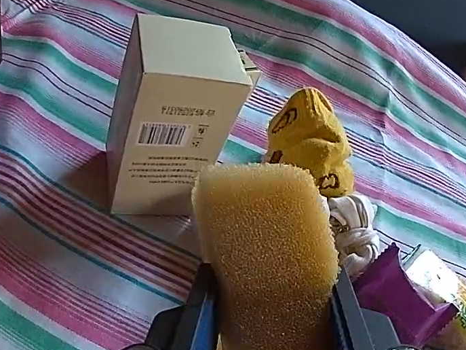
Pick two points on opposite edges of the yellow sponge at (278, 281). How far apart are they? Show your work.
True size ≈ 3.2 cm
Opposite edges: (219, 289), (337, 274)
Size in pixels = √((337 - 219)² + (289 - 274)²) = 119 px
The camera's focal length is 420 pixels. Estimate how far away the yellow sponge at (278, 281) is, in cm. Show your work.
Depth = focal length × true size / size in pixels = 420 × 3.2 / 119 = 11.3 cm
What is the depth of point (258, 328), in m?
0.102
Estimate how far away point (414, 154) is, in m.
0.372
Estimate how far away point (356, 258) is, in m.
0.233
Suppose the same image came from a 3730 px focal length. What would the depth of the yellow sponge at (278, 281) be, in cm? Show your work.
Depth = focal length × true size / size in pixels = 3730 × 3.2 / 119 = 100.3 cm
